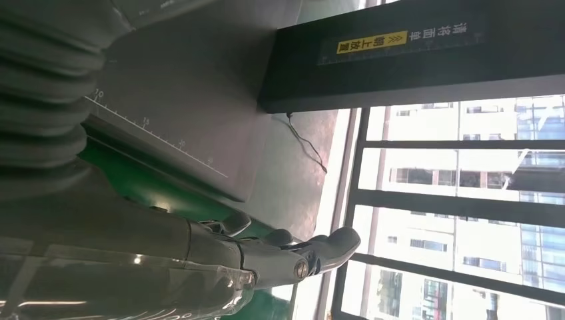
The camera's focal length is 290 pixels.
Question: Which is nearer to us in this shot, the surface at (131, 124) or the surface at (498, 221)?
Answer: the surface at (131, 124)

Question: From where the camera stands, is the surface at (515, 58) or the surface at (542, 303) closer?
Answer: the surface at (515, 58)

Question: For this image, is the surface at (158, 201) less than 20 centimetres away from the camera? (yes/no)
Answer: no

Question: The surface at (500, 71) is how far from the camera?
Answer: 28.6 centimetres

